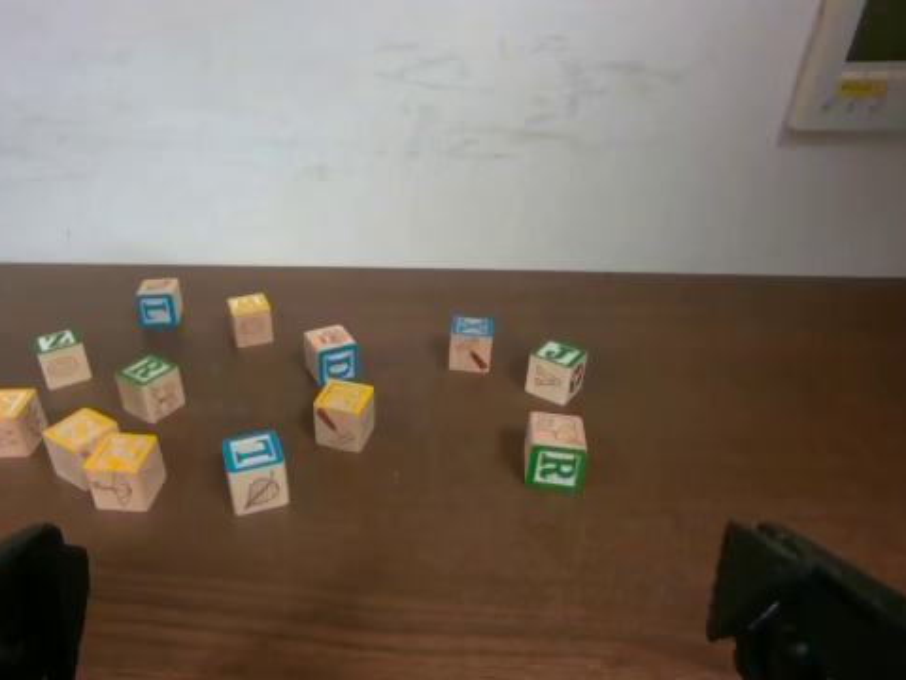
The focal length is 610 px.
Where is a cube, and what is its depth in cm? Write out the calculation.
Location: (253, 456)
Edges: (249, 436), (263, 508)
Span in the image = √((263 − 249)² + (508 − 436)²) = 73 px
Physical span ≈ 4.0 cm
Depth = focal length × physical span / span in the image = 610 × 4.0 / 73 = 33.4 cm
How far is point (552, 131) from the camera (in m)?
0.559
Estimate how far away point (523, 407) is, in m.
0.418
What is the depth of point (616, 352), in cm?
48.1
